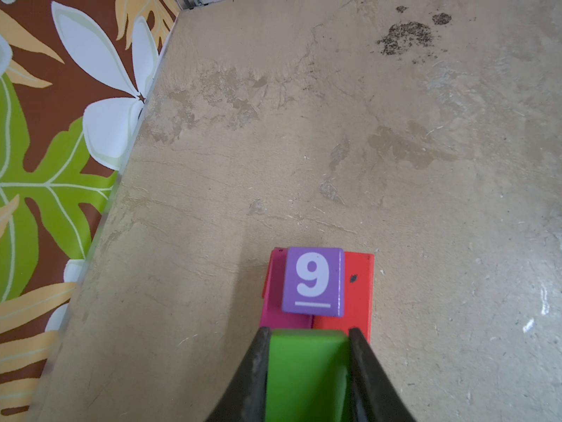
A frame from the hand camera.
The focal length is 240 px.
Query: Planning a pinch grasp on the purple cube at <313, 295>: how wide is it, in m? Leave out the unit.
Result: 0.029
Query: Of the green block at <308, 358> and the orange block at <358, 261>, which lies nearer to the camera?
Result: green block
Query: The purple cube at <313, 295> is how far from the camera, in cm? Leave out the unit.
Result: 11.2
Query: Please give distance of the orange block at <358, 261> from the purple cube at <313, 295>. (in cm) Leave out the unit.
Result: 3.1
